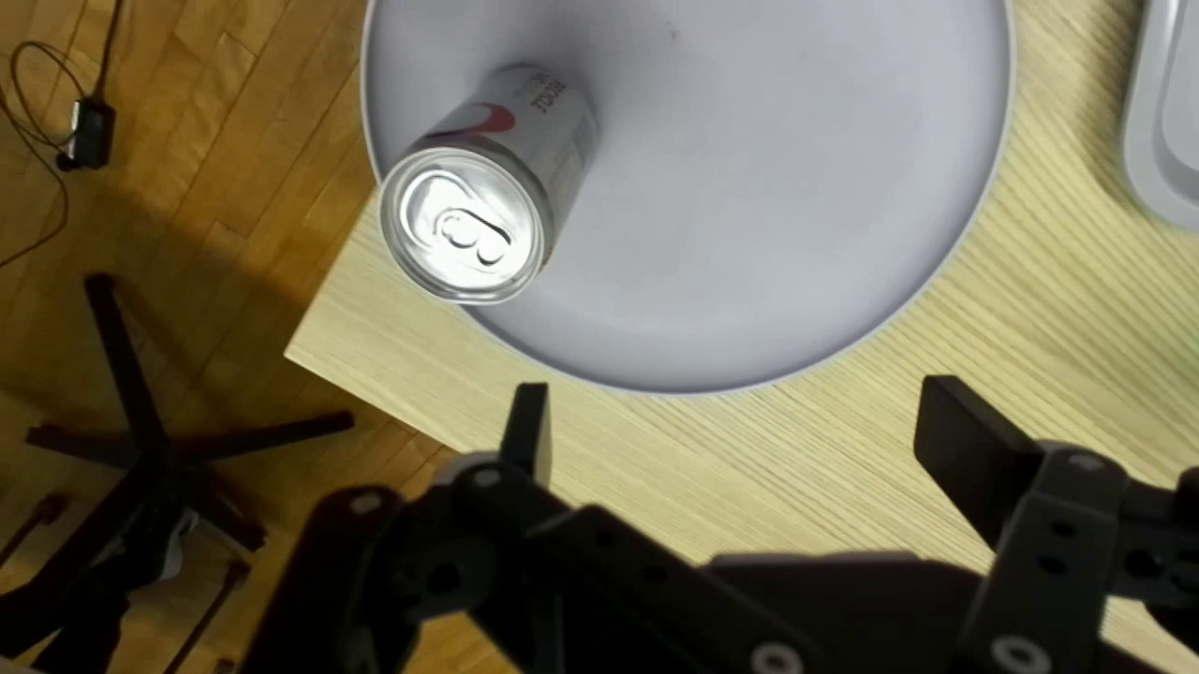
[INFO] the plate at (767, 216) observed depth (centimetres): 31
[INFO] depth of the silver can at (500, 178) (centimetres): 21
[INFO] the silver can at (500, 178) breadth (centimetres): 5
